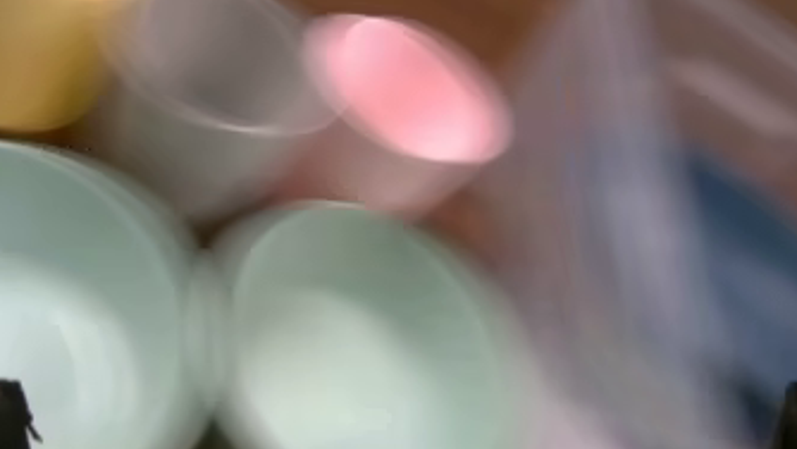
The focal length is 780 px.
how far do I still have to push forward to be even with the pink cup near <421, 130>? 211 mm forward.
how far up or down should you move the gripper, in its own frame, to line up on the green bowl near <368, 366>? The gripper should go 143 mm down.
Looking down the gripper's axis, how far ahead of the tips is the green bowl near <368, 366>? The green bowl near <368, 366>: 168 mm.
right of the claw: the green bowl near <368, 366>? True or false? False.
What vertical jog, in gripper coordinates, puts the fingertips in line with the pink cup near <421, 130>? Shift 59 mm down.
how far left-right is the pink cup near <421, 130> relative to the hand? 6 mm right.
